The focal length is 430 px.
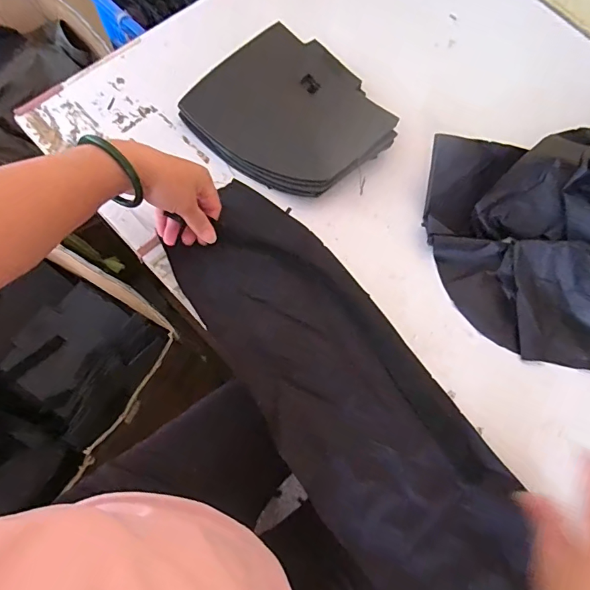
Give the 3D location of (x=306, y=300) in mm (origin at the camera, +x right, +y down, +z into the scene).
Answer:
(13, 6, 476)

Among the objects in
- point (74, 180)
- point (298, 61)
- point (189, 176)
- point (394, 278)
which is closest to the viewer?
point (74, 180)

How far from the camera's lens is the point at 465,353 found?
0.472 meters

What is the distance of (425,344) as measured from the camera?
476 mm

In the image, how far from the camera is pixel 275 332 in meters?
0.466

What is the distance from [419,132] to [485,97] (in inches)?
4.35

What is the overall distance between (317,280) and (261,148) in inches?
7.60

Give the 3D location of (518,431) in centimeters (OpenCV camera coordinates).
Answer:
(23.6, 14.4, 45.1)

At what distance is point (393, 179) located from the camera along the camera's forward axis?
0.543 meters

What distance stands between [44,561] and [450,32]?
2.452 feet

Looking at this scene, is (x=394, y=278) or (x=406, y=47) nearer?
(x=394, y=278)

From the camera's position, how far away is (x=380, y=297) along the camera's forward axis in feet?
1.626

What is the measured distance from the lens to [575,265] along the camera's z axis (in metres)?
0.453

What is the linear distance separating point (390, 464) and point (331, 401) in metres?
0.086

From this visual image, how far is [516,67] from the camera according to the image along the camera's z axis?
23.55 inches

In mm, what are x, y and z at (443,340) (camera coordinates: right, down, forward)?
(165, 51, 477)

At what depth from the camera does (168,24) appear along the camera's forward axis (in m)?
0.604

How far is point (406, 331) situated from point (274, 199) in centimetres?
22.3

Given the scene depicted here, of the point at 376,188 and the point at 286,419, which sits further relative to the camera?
the point at 376,188

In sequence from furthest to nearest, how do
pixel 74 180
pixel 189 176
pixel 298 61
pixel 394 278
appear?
pixel 298 61 > pixel 394 278 > pixel 189 176 > pixel 74 180

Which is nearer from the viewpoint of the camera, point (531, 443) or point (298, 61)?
point (531, 443)

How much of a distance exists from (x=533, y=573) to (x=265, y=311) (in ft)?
1.064

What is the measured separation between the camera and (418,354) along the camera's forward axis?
0.473 meters
